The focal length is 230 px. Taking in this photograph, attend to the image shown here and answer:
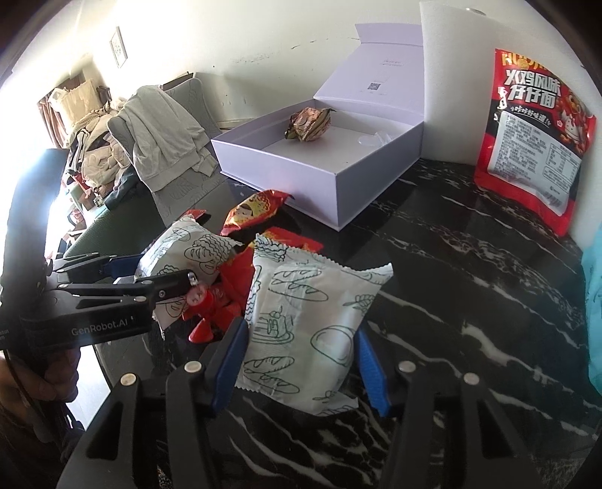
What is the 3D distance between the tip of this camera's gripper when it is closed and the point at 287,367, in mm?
31

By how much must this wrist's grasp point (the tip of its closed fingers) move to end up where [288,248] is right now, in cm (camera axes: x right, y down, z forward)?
(-0.7, -4.3, 0.2)

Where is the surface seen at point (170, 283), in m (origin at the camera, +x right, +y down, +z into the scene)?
(-0.088, 0.015, 0.141)

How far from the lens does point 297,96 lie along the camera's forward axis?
63.8 centimetres

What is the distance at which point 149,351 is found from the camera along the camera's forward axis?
0.16 m

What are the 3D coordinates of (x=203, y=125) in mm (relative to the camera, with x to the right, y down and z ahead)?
(-396, -565, 785)

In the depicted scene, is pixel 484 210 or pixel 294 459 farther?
pixel 484 210

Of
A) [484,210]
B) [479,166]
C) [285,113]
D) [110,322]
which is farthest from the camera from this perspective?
[285,113]

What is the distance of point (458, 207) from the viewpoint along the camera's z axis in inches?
8.13

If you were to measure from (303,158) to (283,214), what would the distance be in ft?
0.40

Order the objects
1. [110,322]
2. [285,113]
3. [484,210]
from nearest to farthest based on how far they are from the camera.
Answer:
[110,322], [484,210], [285,113]

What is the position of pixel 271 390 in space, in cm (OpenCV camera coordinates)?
(-1.4, 6.5, 10.2)

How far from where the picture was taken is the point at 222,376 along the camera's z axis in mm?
75

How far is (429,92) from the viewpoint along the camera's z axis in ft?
0.66

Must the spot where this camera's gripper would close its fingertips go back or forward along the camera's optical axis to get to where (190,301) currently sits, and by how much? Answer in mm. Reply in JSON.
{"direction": "forward", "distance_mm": 21}

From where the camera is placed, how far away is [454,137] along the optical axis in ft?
0.76

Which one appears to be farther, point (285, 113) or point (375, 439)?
point (285, 113)

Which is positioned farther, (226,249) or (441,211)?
(441,211)

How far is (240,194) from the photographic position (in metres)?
0.28

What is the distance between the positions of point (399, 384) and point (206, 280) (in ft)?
0.49

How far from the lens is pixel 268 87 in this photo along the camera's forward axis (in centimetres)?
66.6

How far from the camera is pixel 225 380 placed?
0.08 m

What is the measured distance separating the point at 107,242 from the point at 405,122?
39.30 inches

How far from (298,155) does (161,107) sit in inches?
28.72

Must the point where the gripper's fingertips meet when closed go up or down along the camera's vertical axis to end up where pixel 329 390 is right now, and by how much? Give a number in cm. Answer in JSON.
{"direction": "down", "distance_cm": 2.7}

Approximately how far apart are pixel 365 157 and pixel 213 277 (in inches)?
6.38

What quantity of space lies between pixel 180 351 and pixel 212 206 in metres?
0.18
